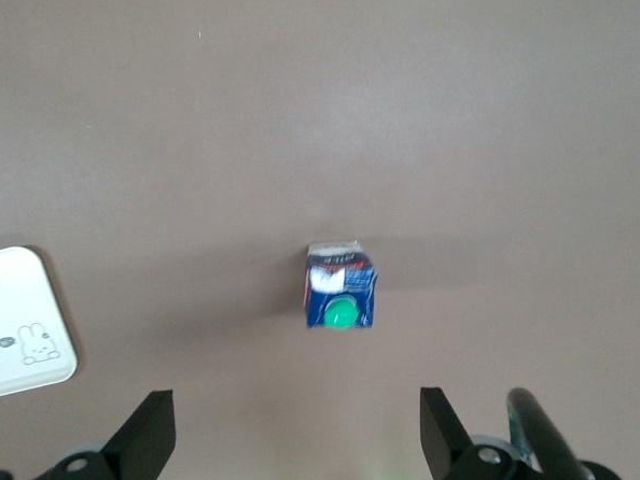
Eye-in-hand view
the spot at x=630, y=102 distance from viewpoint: 22.2 in
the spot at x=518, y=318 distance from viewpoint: 24.6 in
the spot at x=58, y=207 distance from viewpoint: 24.1 in
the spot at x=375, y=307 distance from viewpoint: 24.7 in
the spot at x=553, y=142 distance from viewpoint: 22.7 in
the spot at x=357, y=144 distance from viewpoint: 23.1 in
